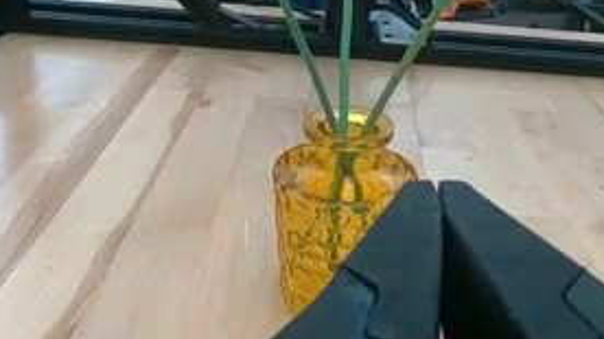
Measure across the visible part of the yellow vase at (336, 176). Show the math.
Actual span ≈ 8.2 cm
Endpoints: (278, 246), (385, 118)
Span in pixels = √((385 - 278)² + (246 - 118)²) = 167 px
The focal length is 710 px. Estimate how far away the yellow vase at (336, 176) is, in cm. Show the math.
Distance from the camera = focal length · actual span / span in pixels = 710 · 8.2 / 167 = 34.9 cm
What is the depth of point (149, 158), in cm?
50.9
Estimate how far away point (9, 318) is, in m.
0.34
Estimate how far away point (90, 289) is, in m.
0.37
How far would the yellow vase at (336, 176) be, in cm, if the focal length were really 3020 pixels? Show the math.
Distance from the camera = focal length · actual span / span in pixels = 3020 · 8.2 / 167 = 148.3 cm
